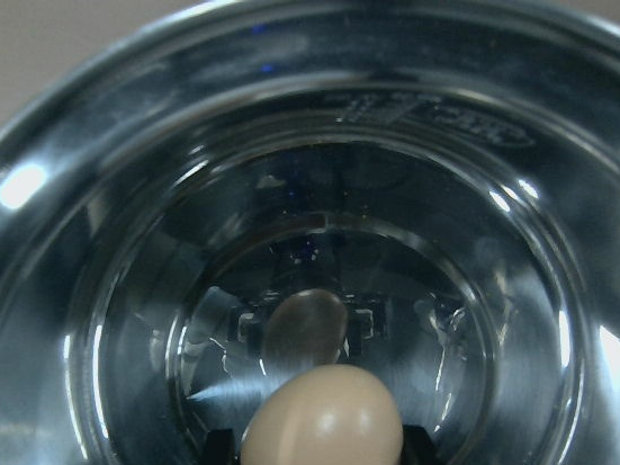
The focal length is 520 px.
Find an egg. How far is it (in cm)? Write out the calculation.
Pixel: (320, 453)
Opposite edges: (240, 452), (400, 452)
Size in the image = 400 - 240 = 160 px
True size ≈ 4.2 cm
Depth = focal length · true size / size in the image = 520 · 4.2 / 160 = 13.7 cm
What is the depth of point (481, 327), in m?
0.198
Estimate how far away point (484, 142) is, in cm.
15.0
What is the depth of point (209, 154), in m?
0.150
